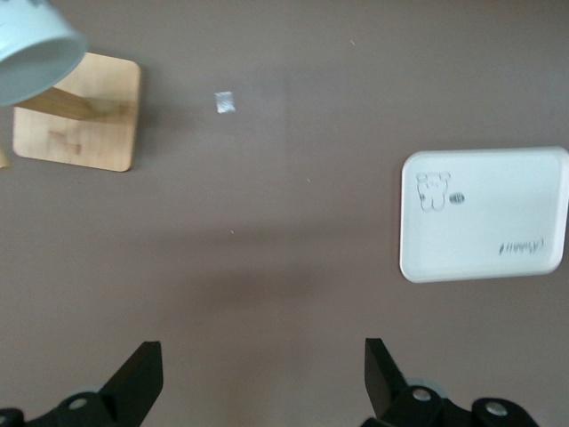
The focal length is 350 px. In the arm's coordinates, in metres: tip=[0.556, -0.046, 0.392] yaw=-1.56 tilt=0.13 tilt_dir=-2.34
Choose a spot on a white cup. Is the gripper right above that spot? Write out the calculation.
White cup: pixel (42, 49)
Going straight down, the gripper lands at: (258, 213)
Gap right in the image ≈ -0.181 m
Gap up in the image ≈ 0.184 m
Image right, in the arm's axes = (cos(yaw), sin(yaw)) = (cos(-1.56), sin(-1.56)) = (0.011, -1.000)
Image up, in the arm's axes = (-sin(yaw), cos(yaw)) = (1.000, 0.011)
Move = gap right × image right + gap up × image up = -0.181 × (0.011, -1.000) + 0.184 × (1.000, 0.011) = (0.182, 0.183) m
New position = tip + move = (0.556, -0.046) + (0.182, 0.183) = (0.738, 0.137) m
Distance to move = √(0.182² + 0.183²) = 0.258 m
Lined up (within 0.02 m)? 0.258 ≥ 0.02, so no
